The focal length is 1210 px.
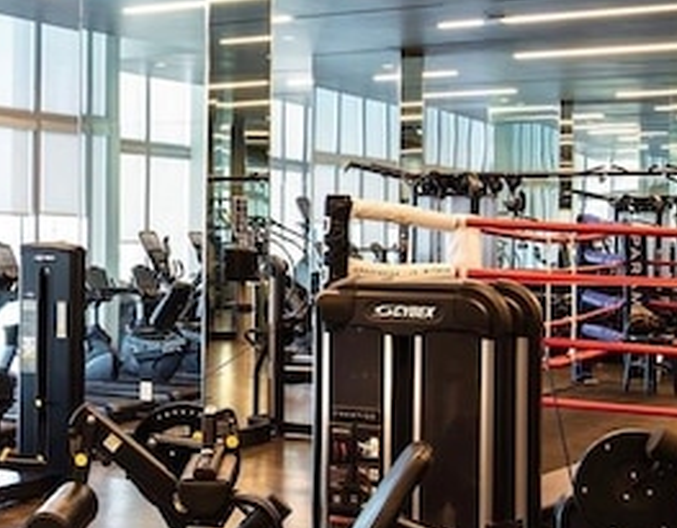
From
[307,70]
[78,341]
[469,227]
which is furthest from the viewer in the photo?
[307,70]

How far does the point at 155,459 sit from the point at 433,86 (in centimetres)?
1274

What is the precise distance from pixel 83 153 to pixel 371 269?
6.10 metres

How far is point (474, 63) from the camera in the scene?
1373cm

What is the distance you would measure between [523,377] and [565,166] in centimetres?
1349

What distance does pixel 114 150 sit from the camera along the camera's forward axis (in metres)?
9.80

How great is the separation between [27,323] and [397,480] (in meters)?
4.13

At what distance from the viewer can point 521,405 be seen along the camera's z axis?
325cm

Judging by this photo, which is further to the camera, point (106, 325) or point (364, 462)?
point (106, 325)

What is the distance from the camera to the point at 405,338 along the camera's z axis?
10.9 ft

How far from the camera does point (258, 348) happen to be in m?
8.63

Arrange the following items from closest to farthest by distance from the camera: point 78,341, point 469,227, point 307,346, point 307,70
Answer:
point 469,227 < point 78,341 < point 307,346 < point 307,70

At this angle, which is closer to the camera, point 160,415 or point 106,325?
point 160,415

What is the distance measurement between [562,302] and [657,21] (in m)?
2.75

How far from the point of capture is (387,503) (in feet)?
9.48

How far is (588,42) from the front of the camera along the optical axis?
12.2m

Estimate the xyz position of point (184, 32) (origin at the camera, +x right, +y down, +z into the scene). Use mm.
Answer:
(-1158, -1743, 9187)

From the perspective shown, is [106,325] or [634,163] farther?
[634,163]

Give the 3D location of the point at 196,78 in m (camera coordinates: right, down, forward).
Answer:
(-1.02, -1.34, 8.82)

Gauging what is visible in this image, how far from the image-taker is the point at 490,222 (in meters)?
5.33

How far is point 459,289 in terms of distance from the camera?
10.6ft

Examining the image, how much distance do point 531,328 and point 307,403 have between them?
6.69 meters

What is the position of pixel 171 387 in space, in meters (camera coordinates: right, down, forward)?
(-1.45, 1.07, 10.54)
